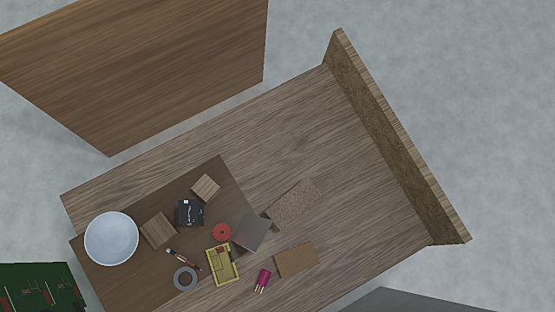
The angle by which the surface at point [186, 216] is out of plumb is 90°.
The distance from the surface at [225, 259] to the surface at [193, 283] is 8.6 centimetres.
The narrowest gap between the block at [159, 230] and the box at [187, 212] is 1.8 centimetres.
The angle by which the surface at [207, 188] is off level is 0°.
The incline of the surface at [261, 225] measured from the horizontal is 71°.
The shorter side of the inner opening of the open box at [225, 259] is 4.2 centimetres.
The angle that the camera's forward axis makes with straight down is 13°.
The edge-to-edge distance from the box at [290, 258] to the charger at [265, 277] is 1.8 centimetres.
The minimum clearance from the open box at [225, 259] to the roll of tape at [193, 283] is 3.5 centimetres.
